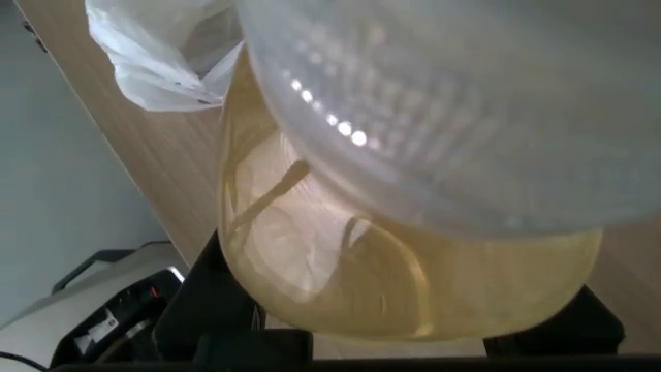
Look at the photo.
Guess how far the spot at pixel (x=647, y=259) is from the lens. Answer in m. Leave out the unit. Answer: 0.384
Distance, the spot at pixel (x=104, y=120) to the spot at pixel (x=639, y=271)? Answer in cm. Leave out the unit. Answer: 63.7
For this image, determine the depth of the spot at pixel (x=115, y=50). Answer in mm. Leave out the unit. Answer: 357
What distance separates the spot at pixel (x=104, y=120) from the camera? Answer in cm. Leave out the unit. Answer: 38.8
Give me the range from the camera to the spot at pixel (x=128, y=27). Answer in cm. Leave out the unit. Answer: 34.1
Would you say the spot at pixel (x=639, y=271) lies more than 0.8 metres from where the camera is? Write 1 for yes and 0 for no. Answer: 0
